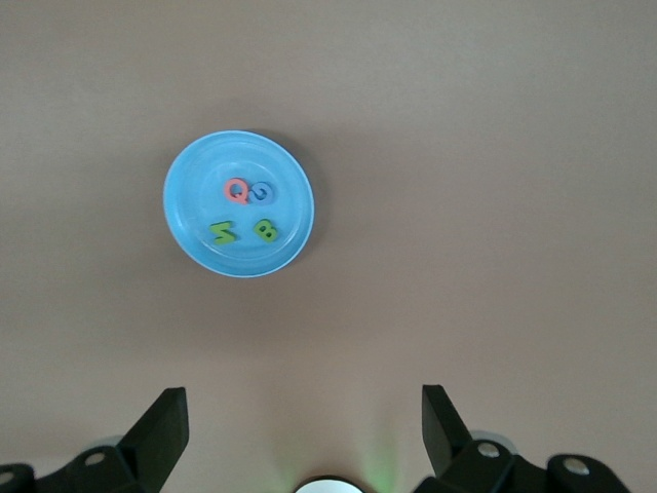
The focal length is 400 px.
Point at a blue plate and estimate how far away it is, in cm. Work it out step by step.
Pixel: (238, 194)
Endpoints: (184, 149), (292, 258)
Size in pixels = √((292 − 184)² + (258 − 149)²) = 153 px
Real size ≈ 19.6 cm
Distance = focal length × real size ÷ size in pixels = 400 × 19.6 ÷ 153 = 51.2 cm
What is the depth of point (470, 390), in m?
0.636
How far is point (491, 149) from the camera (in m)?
0.506
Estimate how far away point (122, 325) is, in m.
0.618
